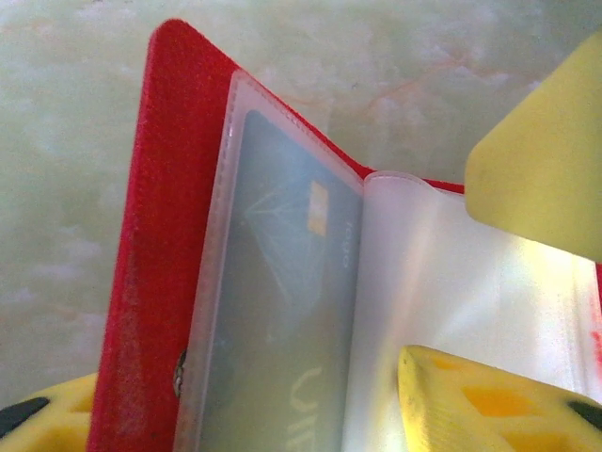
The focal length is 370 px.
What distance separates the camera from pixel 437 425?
0.220ft

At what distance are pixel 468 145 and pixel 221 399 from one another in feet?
0.368

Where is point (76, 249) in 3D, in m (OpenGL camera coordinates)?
(-0.059, -0.006, -0.096)

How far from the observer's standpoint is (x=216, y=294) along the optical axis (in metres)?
0.061

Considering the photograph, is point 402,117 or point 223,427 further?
point 402,117

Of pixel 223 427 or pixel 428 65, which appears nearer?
pixel 223 427

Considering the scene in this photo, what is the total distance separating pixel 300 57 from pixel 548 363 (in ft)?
0.393

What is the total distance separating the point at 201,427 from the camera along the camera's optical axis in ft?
0.189

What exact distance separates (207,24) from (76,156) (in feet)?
0.190

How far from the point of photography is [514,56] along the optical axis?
139mm

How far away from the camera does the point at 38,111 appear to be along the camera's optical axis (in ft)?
0.333

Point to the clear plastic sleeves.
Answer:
(451, 273)

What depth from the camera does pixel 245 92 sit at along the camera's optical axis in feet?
0.226

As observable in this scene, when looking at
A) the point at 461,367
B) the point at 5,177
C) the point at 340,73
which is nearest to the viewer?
the point at 461,367

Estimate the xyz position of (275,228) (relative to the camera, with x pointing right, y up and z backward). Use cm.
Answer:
(-0.5, -0.1, -7.3)

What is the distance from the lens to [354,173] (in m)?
0.103

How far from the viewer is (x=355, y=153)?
117 mm

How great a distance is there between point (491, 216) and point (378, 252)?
34 mm
